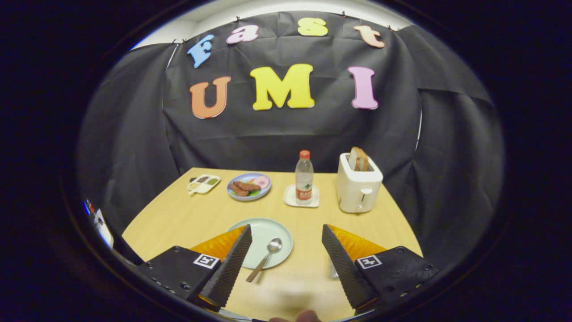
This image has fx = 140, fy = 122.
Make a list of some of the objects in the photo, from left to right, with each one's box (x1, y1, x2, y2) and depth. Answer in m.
1. orange letter: [189, 76, 231, 119], 0.737 m
2. blue plate: [227, 173, 271, 201], 0.705 m
3. silver spoon: [246, 237, 282, 282], 0.334 m
4. yellow letter: [250, 64, 315, 110], 0.671 m
5. plastic water bottle: [295, 150, 314, 205], 0.447 m
6. white toaster: [336, 153, 383, 213], 0.406 m
7. bread slice: [348, 147, 369, 171], 0.457 m

